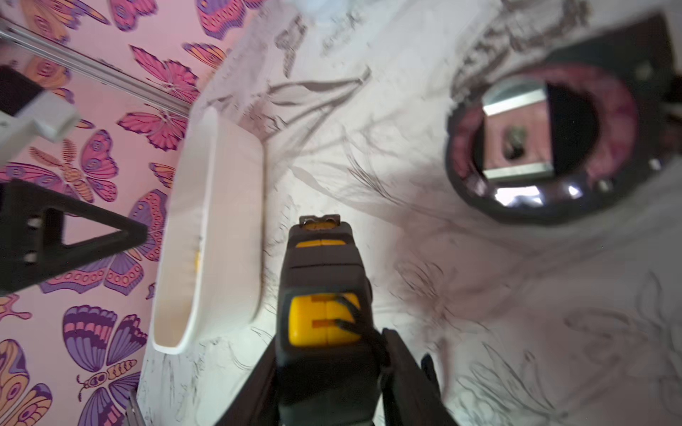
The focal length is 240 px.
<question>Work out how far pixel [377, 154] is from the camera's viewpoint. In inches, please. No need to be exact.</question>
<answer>About 7 in.</answer>
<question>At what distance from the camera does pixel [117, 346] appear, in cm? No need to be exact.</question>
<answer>About 59 cm.</answer>
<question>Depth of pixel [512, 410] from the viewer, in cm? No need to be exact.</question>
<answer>About 10 cm.</answer>
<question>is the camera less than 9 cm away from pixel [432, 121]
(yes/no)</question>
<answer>No.</answer>
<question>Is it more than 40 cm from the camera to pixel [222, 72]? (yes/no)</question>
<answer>Yes.</answer>
